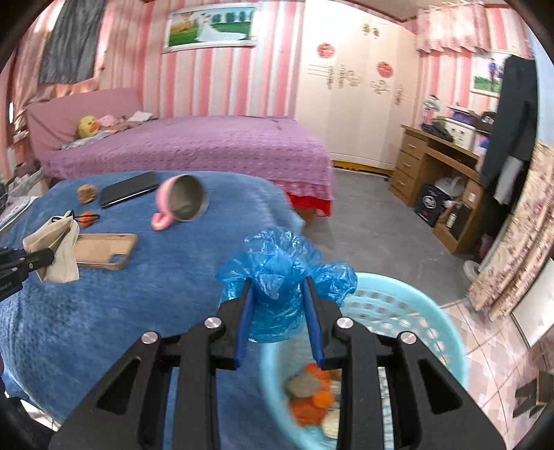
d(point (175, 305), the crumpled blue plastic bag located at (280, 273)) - 15.1 centimeters
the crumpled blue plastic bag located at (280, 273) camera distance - 11.7 centimeters
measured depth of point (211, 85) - 231.7 centimeters
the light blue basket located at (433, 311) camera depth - 21.9 centimeters
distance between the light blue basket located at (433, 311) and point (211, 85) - 312.9 centimeters
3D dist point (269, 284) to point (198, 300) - 13.6 centimeters
